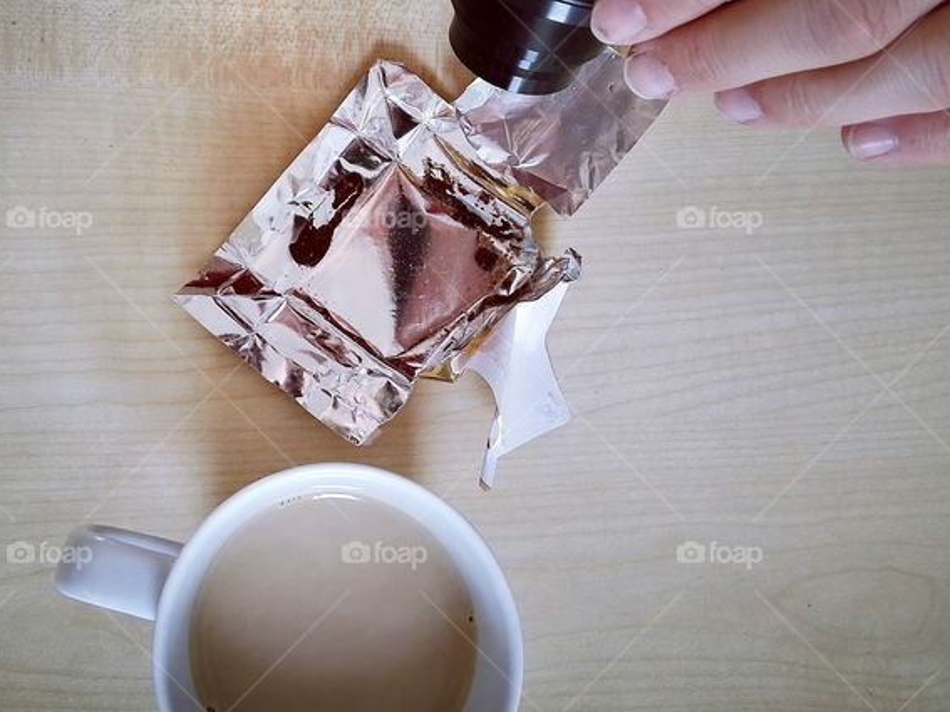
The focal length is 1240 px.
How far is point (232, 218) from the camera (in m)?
0.357
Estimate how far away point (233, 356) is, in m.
0.353
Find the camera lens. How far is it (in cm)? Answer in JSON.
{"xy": [518, 27], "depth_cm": 30.1}
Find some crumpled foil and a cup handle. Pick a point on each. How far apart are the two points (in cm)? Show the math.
Crumpled foil: at (419, 250), depth ≈ 36.0 cm
Cup handle: at (116, 568), depth ≈ 30.4 cm
Gap in the image plane ≈ 11.1 cm
Depth gap = 36.0 − 30.4 = 5.6 cm
Straight-line distance = √(gap in the image plane² + depth gap²) = √(11.1² + 5.6²) = 12.4 cm
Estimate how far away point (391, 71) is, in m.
0.359
